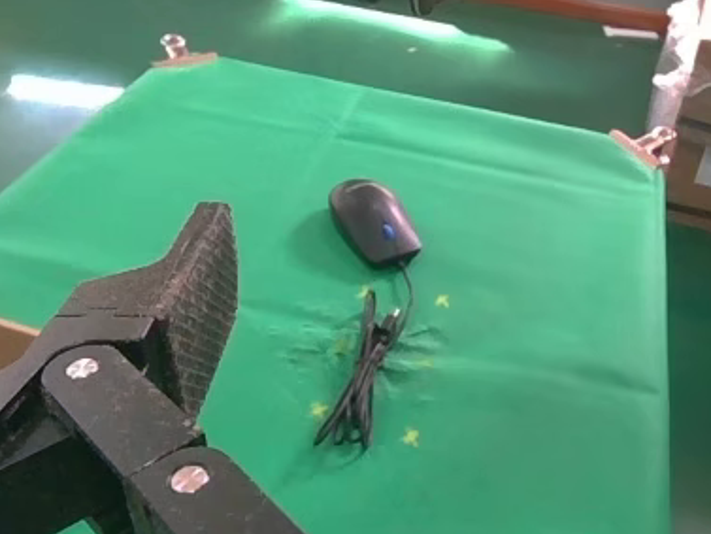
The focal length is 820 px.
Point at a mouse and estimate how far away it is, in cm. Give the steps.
Location: (374, 223)
Edge pixels: (344, 238), (404, 207)
Size in the image = sqrt((404 - 344)^2 + (238 - 207)^2) = 68 px
Physical size ≈ 5.9 cm
Depth = focal length * physical size / size in the image = 820 * 5.9 / 68 = 71.1 cm
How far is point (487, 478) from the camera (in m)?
0.53
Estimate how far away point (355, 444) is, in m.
0.54
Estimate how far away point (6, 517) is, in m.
0.10
